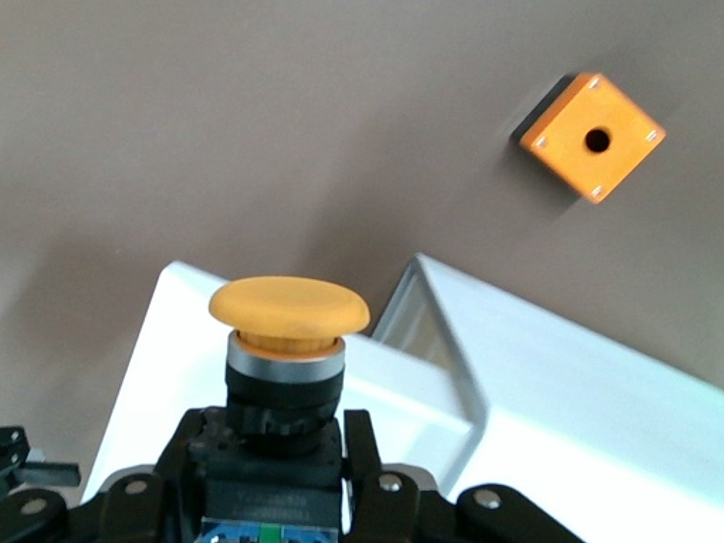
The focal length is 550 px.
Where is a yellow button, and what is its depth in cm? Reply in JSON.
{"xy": [283, 314], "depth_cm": 13.4}
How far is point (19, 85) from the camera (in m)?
0.52
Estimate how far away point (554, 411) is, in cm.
30.2
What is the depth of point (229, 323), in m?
0.14
